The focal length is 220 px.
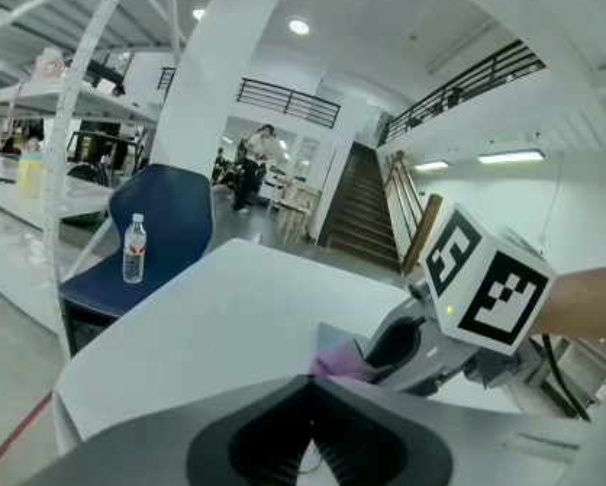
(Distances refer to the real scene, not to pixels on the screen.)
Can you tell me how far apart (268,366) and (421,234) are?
9.935 ft

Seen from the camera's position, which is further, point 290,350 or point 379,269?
point 379,269

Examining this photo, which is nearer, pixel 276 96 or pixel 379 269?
pixel 379 269

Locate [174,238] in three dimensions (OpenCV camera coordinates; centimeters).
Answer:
(-47.9, -2.4, 75.9)

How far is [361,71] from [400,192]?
341.0 centimetres

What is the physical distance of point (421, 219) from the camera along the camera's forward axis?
2786 millimetres

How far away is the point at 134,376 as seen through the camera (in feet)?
0.461

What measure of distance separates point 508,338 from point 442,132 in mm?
4056

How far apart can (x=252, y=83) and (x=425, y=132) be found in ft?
13.971

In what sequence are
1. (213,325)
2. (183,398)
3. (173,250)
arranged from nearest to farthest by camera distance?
(183,398), (213,325), (173,250)

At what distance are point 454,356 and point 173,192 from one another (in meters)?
0.947

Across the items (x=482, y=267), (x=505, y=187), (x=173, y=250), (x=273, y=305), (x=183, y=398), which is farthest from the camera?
(x=505, y=187)

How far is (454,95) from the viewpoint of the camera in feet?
9.688

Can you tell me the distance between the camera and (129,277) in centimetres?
60.8

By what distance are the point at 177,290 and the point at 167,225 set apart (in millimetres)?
581

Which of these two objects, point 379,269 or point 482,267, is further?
point 379,269

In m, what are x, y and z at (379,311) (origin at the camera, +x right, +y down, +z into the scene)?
(0.179, 0.158, 0.480)

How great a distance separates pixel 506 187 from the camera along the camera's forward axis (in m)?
2.531

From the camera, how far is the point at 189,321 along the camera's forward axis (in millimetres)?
241

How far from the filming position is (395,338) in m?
0.204

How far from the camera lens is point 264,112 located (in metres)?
5.049

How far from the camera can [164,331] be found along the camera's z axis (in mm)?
208

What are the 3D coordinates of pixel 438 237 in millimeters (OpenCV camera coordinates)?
(113, -7, 166)
